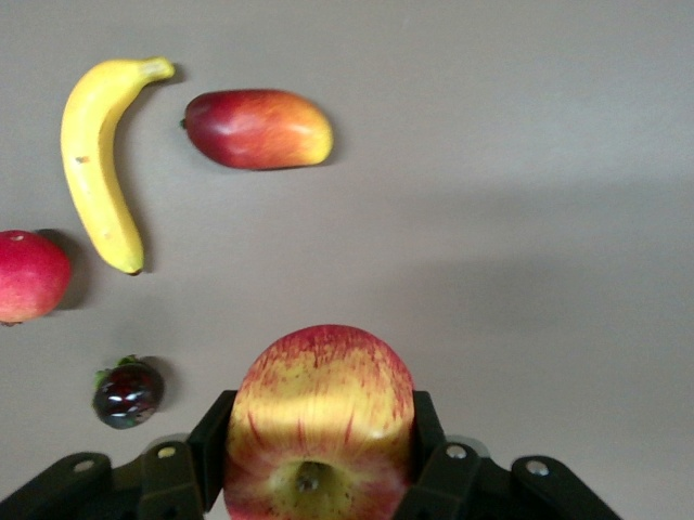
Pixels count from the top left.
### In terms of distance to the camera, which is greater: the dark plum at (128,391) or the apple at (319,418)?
The dark plum

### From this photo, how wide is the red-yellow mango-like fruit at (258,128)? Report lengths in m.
~0.063 m

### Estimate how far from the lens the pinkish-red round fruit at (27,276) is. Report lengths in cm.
~34.9 cm

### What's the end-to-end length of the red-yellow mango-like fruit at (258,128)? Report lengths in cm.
~11.9 cm

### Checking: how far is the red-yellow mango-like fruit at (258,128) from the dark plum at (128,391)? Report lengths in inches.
~10.4 in

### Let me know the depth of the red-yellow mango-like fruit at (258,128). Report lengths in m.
~0.332 m

